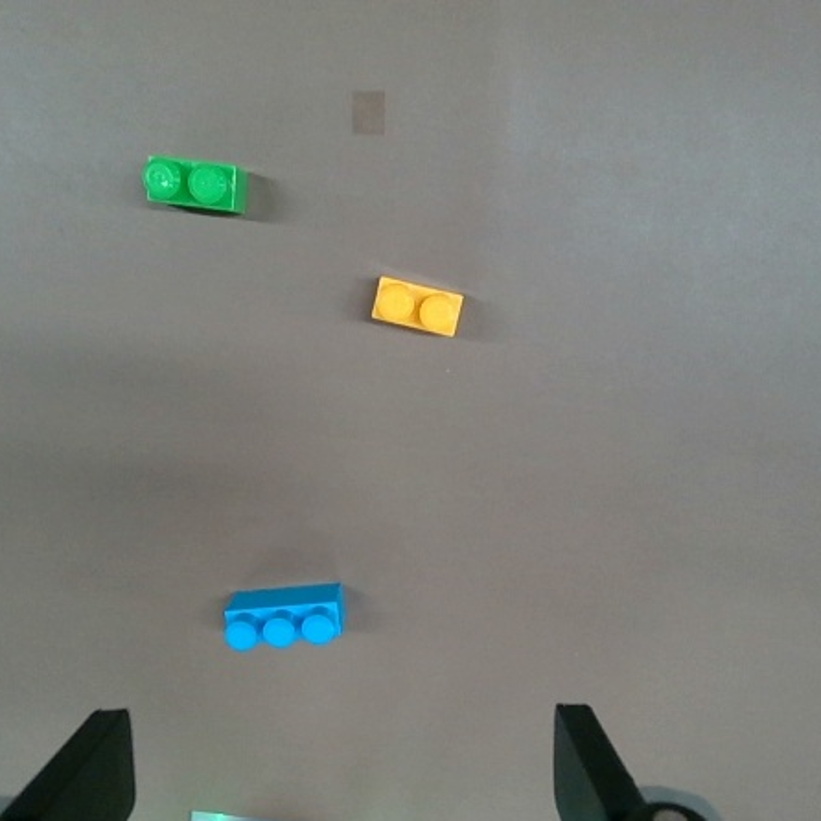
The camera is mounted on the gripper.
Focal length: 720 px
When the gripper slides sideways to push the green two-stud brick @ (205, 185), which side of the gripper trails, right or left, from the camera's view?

right

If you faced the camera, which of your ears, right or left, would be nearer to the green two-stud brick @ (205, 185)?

right

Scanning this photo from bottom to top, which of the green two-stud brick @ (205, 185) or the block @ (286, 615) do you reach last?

the green two-stud brick

